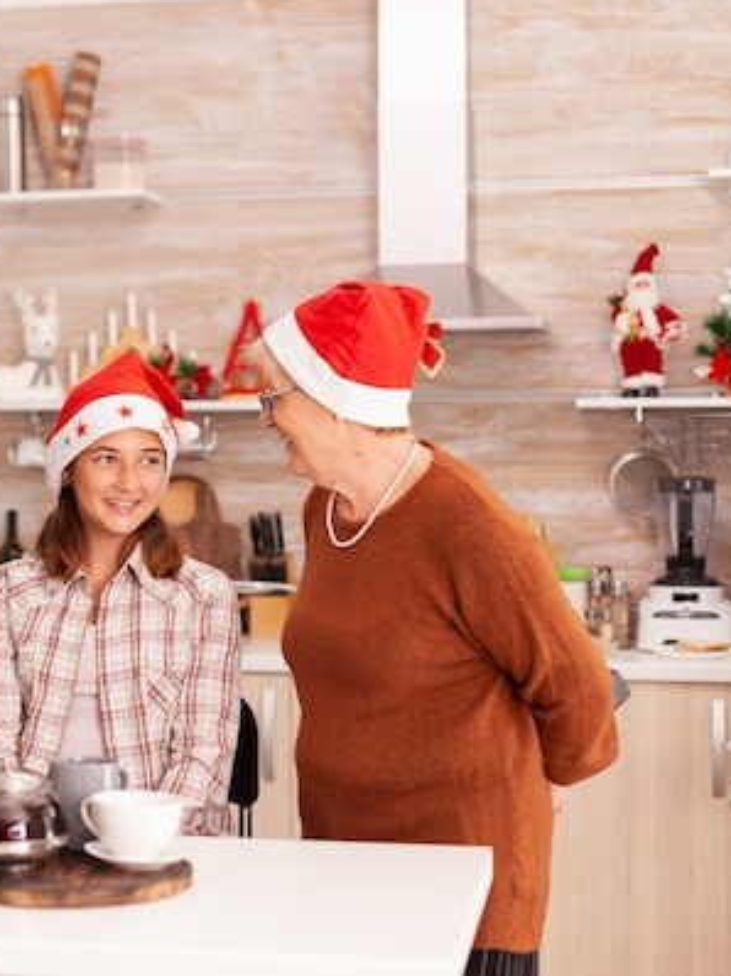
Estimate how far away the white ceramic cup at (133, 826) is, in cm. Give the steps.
Edges: (81, 817), (185, 817)
True size: about 11.4 cm
Apparent size = 185 - 81 = 104 px
Focal length: about 2040 px
Distance from the camera = focal length * true size / apparent size = 2040 * 11.4 / 104 = 223.6 cm
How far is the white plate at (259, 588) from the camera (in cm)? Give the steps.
Edges: (234, 588), (295, 588)
True size: about 14.7 cm
Apparent size = 295 - 234 = 61 px
Distance from the camera = focal length * true size / apparent size = 2040 * 14.7 / 61 = 491.6 cm
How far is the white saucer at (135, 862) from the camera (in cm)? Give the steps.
Edges: (84, 852), (188, 861)
True size: about 11.6 cm
Apparent size = sqrt((188 - 84)^2 + (861 - 852)^2) = 104 px
Distance from the camera = focal length * true size / apparent size = 2040 * 11.6 / 104 = 227.5 cm
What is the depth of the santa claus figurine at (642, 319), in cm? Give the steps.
Edges: (648, 244), (654, 396)
True size: about 36.4 cm
Apparent size = sqrt((654 - 648)^2 + (396 - 244)^2) = 152 px
Distance from the camera = focal length * true size / apparent size = 2040 * 36.4 / 152 = 488.5 cm
